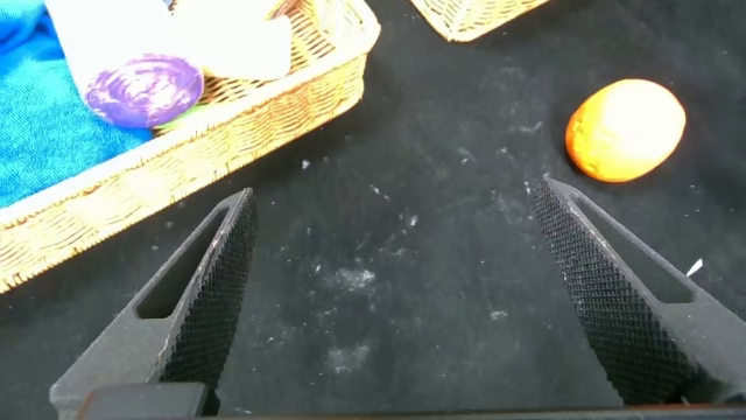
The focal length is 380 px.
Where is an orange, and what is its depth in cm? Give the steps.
Position in the image: (625, 127)
Endpoints: (596, 92), (653, 167)
Size in the image = sqrt((653 - 596)^2 + (167 - 92)^2) = 94 px
Actual size: about 6.8 cm
Distance = focal length * actual size / size in the image = 380 * 6.8 / 94 = 27.5 cm
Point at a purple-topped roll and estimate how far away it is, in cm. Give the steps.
Position in the image: (138, 79)
Endpoints: (72, 73), (177, 36)
Size in the image = sqrt((177 - 72)^2 + (73 - 36)^2) = 111 px
Actual size: about 5.9 cm
Distance = focal length * actual size / size in the image = 380 * 5.9 / 111 = 20.2 cm
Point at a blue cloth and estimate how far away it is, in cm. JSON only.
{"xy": [58, 140], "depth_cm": 20.8}
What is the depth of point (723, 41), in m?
0.393
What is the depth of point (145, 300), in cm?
7.8
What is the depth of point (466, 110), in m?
0.318
